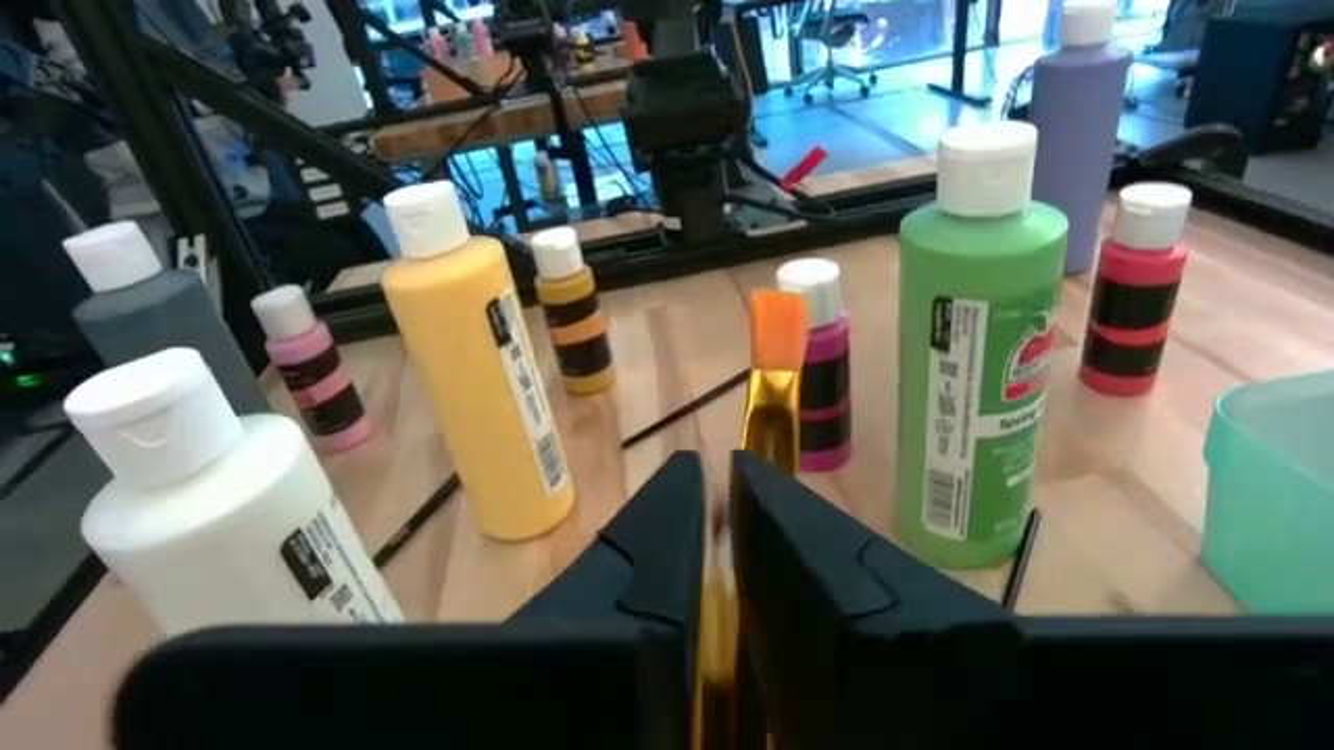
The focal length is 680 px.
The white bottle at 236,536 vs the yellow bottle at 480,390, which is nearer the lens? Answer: the white bottle
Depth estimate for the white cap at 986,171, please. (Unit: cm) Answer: 19.7 centimetres
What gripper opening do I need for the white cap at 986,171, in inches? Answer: 1.0 inches
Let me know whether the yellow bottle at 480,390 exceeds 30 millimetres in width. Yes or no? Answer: yes
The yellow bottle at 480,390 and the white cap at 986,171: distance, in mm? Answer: 198 millimetres
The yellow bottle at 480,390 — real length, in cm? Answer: 16.4 centimetres
